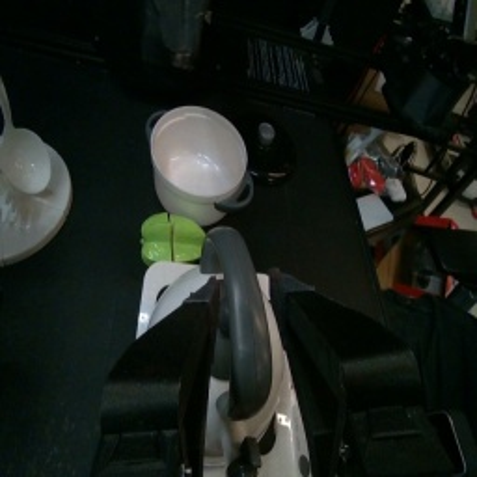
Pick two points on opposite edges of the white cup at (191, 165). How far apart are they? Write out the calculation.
Actual size: about 12.3 cm
Edge pixels: (152, 172), (246, 157)
Size in the image = sqrt((246 - 152)^2 + (172 - 157)^2) = 95 px
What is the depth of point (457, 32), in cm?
56.4
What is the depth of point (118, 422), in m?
0.07
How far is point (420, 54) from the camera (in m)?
0.60
